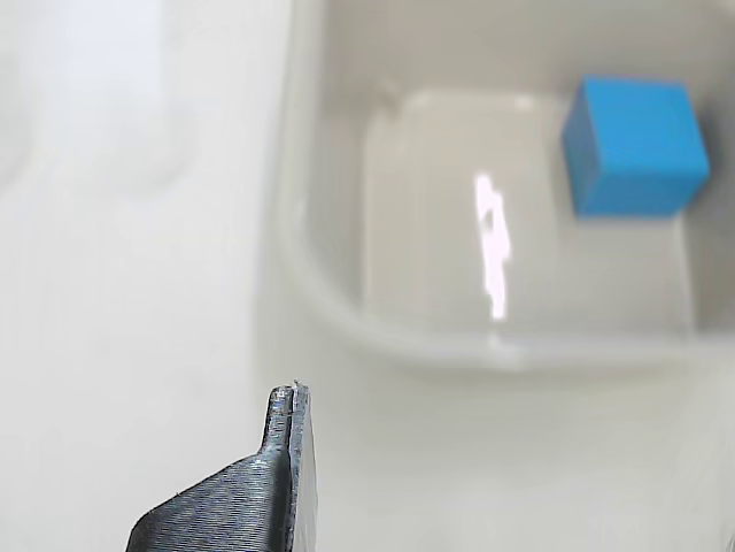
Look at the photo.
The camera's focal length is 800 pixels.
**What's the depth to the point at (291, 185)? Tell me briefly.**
I'd estimate 25 centimeters.

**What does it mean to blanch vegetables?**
Boil briefly, then cool in ice water

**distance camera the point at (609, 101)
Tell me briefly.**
I'd say 32 centimeters.

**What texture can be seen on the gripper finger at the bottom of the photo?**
It has fine ridged lines across its surface.

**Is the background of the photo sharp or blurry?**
Somewhat blurry

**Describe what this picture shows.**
A dark gripper finger is near a pale, rounded-corner container with a blue cube inside, on a whitish surface.

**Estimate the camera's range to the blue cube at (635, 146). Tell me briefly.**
Maybe 31 centimeters.

